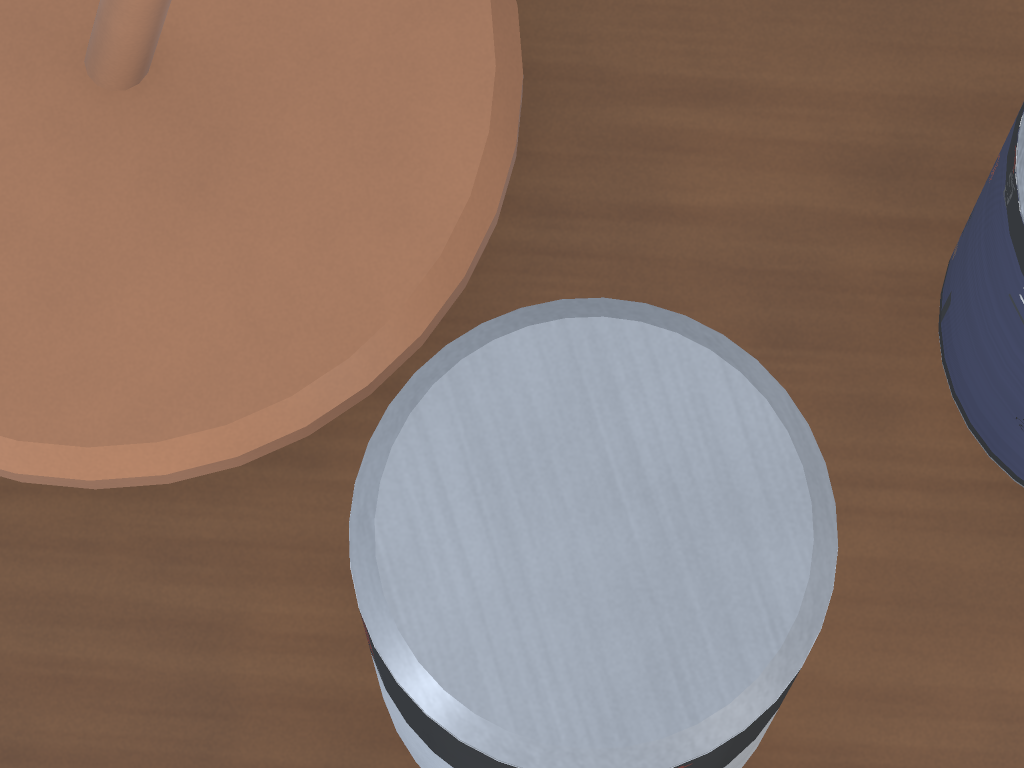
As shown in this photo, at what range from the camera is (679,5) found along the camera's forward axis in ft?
2.147

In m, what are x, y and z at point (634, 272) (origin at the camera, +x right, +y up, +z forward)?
(0.023, 0.021, 0.643)

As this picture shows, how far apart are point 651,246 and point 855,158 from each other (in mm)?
42

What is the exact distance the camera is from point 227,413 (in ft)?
2.029

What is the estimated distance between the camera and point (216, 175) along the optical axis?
2.061 ft

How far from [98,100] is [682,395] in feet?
0.513

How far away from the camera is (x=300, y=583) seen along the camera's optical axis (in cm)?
63.0

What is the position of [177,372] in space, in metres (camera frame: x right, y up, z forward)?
(-0.060, 0.002, 0.620)

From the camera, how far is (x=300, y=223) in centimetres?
62.6

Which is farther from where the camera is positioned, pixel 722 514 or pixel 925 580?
pixel 925 580

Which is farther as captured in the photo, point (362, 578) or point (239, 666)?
point (239, 666)

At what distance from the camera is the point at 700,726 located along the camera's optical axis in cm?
51.4

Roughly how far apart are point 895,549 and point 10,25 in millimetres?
188

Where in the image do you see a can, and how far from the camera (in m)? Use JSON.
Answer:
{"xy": [590, 544], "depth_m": 0.519}

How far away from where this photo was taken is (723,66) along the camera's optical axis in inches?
25.66

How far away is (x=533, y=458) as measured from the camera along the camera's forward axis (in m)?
0.522

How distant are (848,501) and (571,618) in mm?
128
